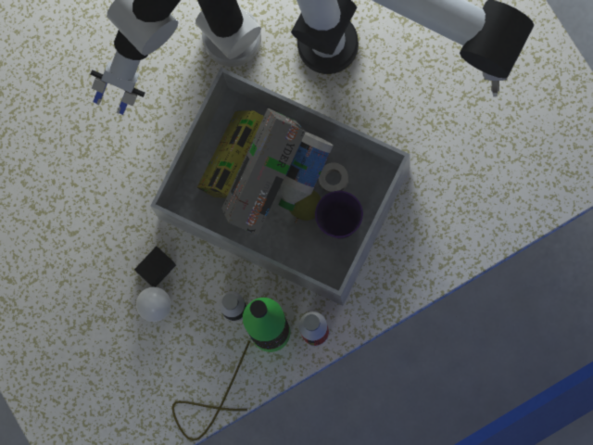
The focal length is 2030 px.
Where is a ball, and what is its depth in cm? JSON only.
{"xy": [153, 304], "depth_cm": 385.1}
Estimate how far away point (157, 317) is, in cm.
386.4
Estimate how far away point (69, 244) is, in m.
3.952
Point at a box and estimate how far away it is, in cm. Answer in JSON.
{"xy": [155, 267], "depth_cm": 389.0}
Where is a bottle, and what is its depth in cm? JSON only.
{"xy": [304, 170], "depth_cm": 381.2}
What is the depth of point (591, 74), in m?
3.954
